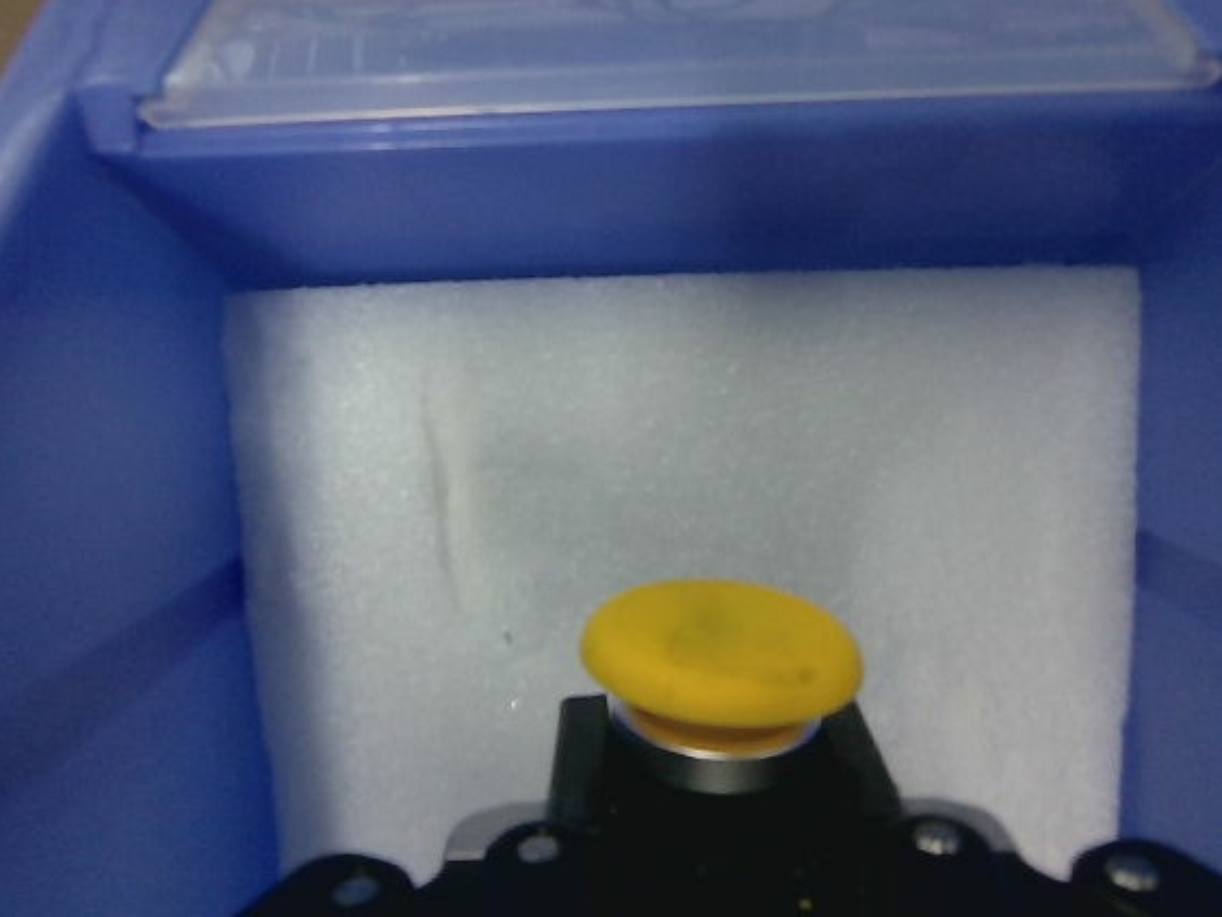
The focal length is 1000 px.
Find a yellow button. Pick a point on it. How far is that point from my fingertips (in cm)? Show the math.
Where the fingertips would meet: pixel (705, 761), depth ≈ 16.0 cm
Yellow button: pixel (731, 655), depth ≈ 14.4 cm
Ahead = object depth − fingertip depth = 14.4 − 16.0 = -1.6 cm
Right of the fingertips ≈ 0.2 cm
Down from the fingertips ≈ -2.1 cm
Total distance = √(ahead² + right² + down²) = √((-1.6)² + 0.2² + (-2.1)²) = 2.6 cm
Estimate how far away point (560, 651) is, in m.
0.194
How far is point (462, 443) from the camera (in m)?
0.190
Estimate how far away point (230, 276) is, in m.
0.184
